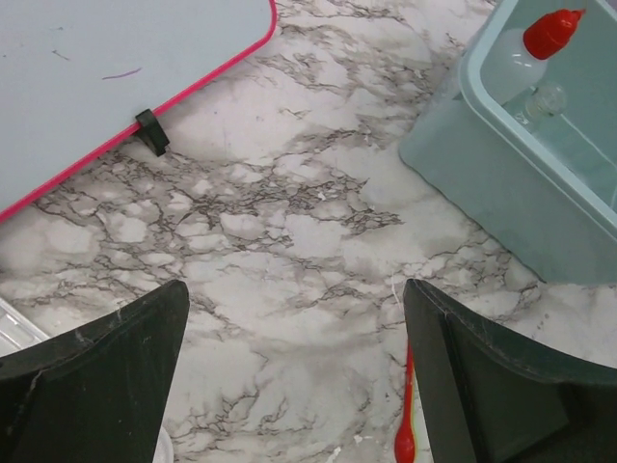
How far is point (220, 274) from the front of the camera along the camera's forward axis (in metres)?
0.36

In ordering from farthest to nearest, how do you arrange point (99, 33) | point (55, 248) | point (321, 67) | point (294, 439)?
point (321, 67) → point (294, 439) → point (55, 248) → point (99, 33)

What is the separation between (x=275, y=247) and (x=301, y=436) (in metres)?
0.16

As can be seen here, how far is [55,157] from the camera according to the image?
0.980ft

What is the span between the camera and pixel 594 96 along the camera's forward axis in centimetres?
45.4

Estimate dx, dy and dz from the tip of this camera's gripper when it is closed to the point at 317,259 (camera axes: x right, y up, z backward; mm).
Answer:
(12, -6, -240)

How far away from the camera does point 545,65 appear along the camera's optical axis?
395mm

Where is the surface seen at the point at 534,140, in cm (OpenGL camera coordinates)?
(17.2, 6.9, -31.3)

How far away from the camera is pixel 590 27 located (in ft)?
1.33

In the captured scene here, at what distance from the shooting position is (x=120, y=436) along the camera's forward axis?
0.10 meters

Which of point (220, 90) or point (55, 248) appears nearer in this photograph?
point (55, 248)

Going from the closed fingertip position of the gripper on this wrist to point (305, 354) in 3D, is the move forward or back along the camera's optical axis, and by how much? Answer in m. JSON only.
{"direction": "forward", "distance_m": 0.216}

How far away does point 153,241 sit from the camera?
0.34 metres

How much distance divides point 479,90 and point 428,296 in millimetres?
240

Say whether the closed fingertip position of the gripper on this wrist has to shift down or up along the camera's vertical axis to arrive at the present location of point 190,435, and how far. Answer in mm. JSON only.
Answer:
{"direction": "down", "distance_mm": 137}

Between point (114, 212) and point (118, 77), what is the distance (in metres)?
0.10

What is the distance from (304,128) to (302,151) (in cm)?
2.5

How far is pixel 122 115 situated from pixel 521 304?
43.8 cm

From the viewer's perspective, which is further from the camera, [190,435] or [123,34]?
[190,435]

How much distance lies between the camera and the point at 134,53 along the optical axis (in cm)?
30.9

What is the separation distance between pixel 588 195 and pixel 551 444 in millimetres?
325

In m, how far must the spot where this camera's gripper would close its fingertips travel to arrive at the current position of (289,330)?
0.23

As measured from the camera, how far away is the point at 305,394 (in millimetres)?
357

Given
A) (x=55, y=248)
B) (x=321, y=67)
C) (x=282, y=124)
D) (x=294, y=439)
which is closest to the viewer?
(x=55, y=248)

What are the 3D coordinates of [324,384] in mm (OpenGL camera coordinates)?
(14, -134, -365)

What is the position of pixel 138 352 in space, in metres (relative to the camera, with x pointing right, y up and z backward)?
(-0.043, -0.031, -0.106)

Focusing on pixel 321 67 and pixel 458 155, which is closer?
pixel 458 155
